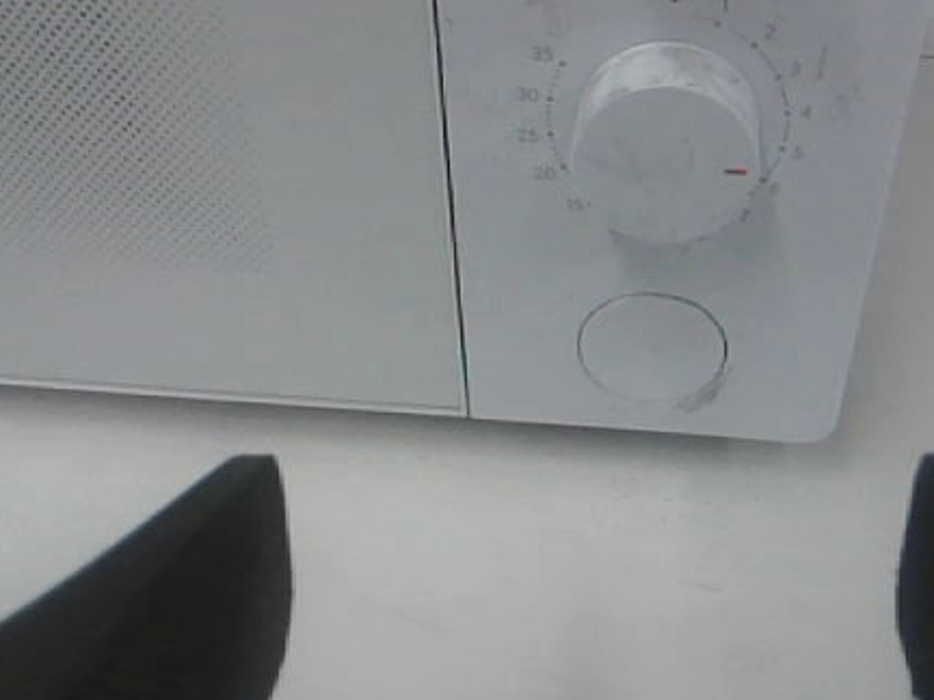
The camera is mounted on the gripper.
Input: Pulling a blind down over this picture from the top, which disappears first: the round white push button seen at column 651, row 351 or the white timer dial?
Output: the white timer dial
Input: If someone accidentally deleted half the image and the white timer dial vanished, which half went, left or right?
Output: right
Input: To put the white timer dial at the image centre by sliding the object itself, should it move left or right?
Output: left
